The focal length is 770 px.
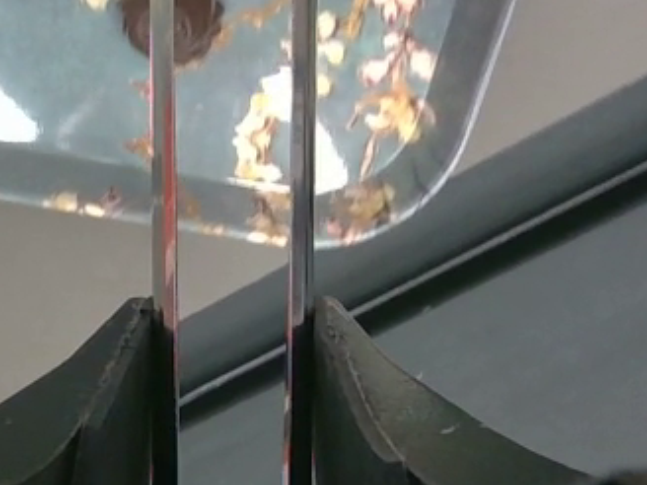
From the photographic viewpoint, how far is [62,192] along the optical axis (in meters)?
0.227

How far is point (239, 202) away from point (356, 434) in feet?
0.535

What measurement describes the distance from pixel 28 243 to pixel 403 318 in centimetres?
13.4

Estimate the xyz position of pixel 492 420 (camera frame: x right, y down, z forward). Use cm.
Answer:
(6.2, 6.7, 30.1)

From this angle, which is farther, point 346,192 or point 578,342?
point 578,342

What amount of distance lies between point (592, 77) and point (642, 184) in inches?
1.82

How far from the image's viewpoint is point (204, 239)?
0.843ft

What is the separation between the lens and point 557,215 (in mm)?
277

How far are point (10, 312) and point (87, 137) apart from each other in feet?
0.242

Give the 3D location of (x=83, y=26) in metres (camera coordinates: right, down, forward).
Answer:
(-0.069, -0.063, 0.215)

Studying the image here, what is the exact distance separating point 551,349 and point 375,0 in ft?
0.470

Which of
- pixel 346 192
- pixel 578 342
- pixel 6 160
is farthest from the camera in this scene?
pixel 578 342

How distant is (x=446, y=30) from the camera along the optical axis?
23.2 cm

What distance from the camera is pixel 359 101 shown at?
0.783ft

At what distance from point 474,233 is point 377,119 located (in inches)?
2.42

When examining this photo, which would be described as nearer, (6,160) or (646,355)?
(6,160)

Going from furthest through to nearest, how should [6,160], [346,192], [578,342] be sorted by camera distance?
[578,342] > [346,192] > [6,160]

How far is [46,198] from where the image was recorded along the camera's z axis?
22.4 centimetres

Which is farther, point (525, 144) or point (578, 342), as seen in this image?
point (578, 342)

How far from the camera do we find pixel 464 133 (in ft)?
0.760

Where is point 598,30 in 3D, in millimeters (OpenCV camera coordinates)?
(83, -64, 242)

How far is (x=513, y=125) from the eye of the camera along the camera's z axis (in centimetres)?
25.3

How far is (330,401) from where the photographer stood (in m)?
0.095
